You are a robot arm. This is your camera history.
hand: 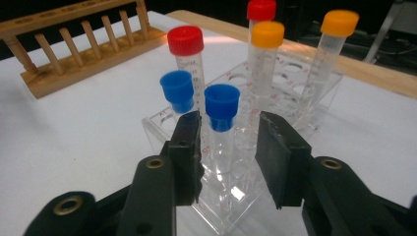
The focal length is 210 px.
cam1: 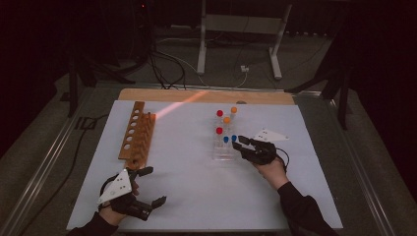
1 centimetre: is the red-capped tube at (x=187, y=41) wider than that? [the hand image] Yes.
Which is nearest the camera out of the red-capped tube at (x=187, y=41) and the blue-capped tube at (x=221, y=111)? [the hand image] blue-capped tube
